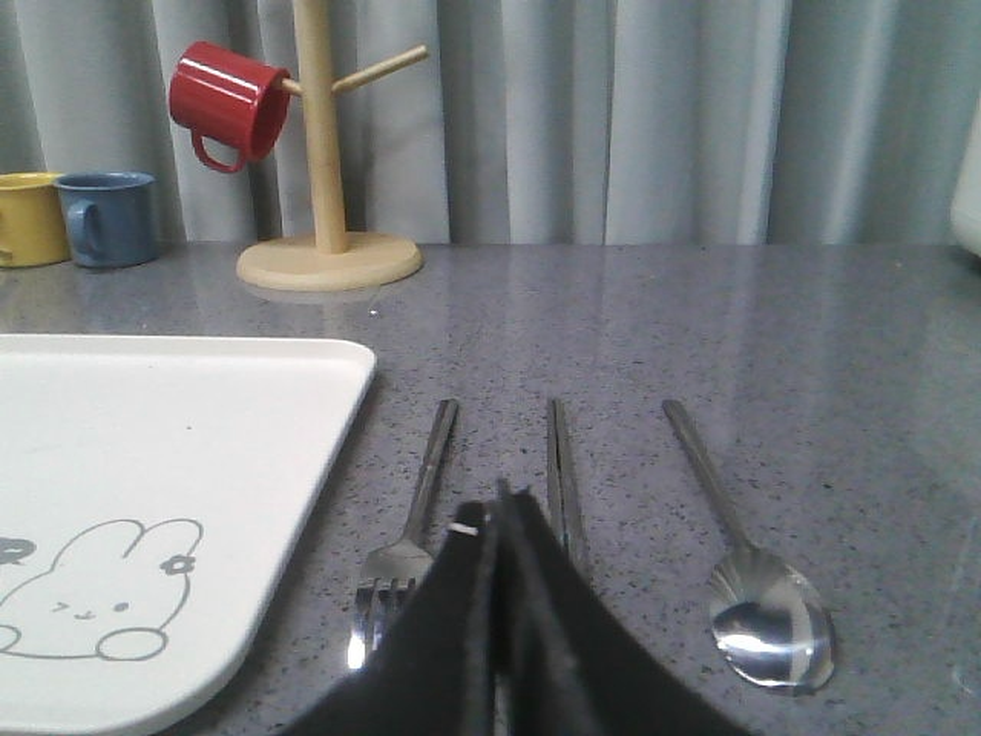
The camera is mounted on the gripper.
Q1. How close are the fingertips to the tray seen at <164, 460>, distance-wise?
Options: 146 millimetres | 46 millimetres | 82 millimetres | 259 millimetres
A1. 259 millimetres

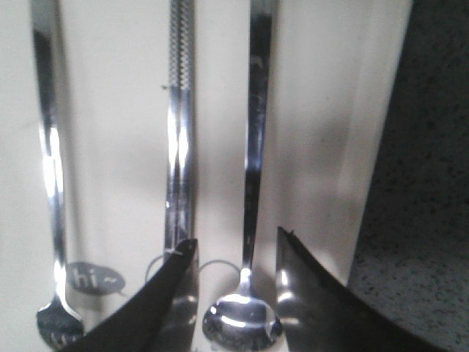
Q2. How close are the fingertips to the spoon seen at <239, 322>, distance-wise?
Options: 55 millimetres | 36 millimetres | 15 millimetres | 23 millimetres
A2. 55 millimetres

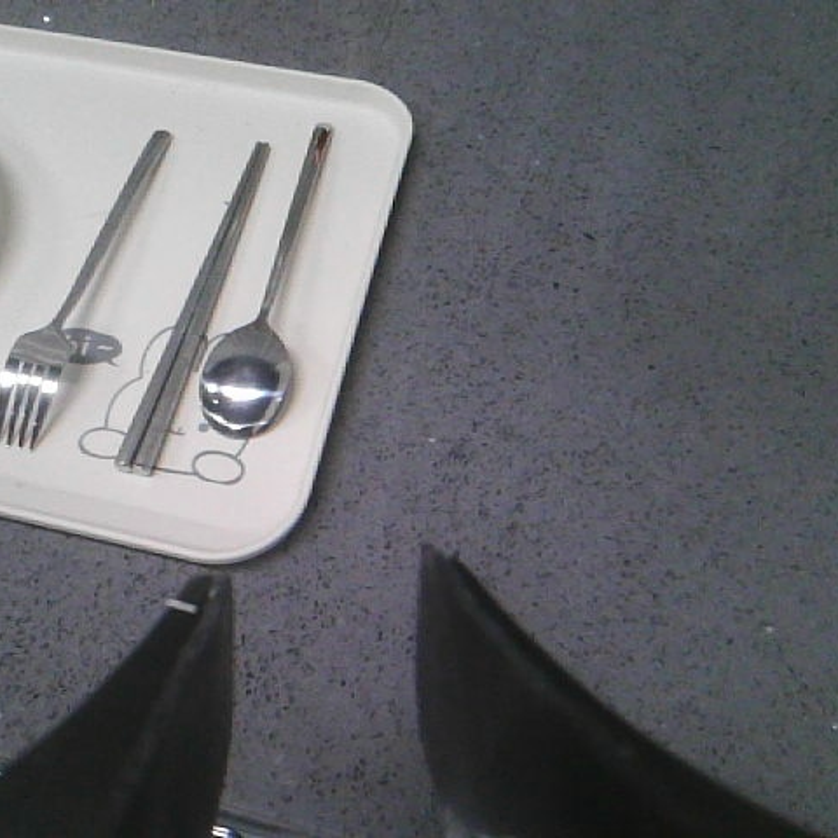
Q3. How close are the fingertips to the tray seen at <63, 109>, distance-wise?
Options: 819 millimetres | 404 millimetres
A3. 404 millimetres

